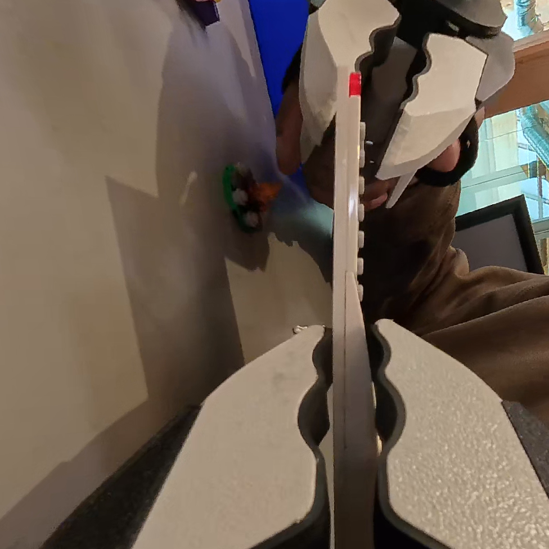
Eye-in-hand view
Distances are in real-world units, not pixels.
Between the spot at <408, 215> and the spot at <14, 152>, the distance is 27.1 centimetres.
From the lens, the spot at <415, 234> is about 35.7 centimetres away.
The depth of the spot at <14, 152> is 12.2 centimetres.
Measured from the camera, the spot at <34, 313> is 11.0 centimetres away.
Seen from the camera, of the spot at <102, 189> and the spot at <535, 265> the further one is the spot at <535, 265>.
